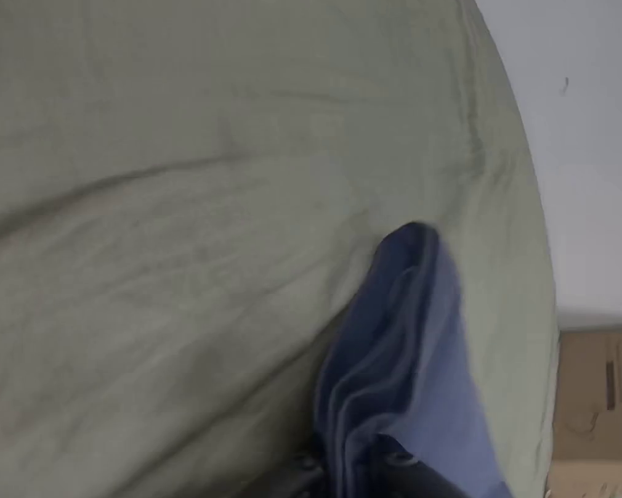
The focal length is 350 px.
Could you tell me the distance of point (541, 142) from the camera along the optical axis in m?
0.879

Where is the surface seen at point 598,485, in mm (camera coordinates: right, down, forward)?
(899, 722, 664)

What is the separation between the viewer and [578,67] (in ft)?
2.309

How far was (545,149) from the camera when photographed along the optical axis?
0.881 metres

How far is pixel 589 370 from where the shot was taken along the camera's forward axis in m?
0.922

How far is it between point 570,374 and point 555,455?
33.6 cm

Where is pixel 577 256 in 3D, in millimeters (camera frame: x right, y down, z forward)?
(916, -3, 979)

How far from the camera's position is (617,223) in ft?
2.770

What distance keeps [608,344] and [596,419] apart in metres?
0.345

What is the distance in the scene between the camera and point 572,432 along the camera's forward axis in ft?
2.550

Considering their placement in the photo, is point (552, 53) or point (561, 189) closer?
point (552, 53)

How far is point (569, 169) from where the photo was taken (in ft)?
2.842

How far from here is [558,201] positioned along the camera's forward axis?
3.062 feet

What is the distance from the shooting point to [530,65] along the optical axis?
78.1 centimetres

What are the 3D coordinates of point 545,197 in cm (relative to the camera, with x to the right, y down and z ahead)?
(74.4, -18.8, 95.4)

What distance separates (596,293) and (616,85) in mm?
745

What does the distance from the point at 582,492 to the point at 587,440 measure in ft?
0.734

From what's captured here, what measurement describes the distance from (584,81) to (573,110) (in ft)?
0.308

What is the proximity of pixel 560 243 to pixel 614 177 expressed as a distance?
0.304 meters
